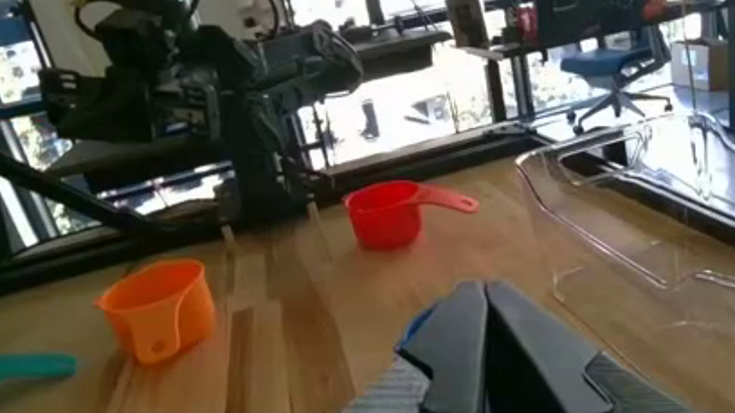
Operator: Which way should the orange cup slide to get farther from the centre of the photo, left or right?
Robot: left
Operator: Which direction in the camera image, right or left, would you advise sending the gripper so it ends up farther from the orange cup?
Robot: right
